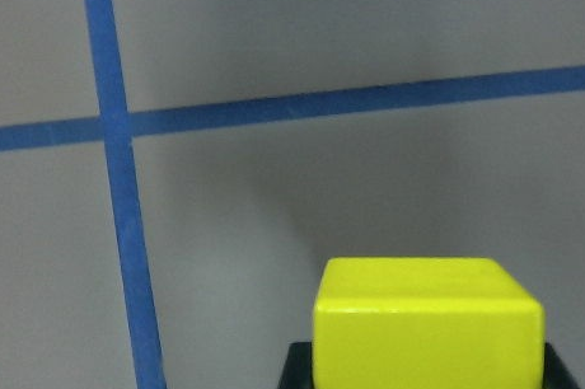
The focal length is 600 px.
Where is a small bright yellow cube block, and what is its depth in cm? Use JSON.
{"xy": [427, 343], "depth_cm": 13.4}
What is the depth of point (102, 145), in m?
0.24
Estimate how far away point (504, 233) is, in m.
0.25
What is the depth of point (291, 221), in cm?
24.6
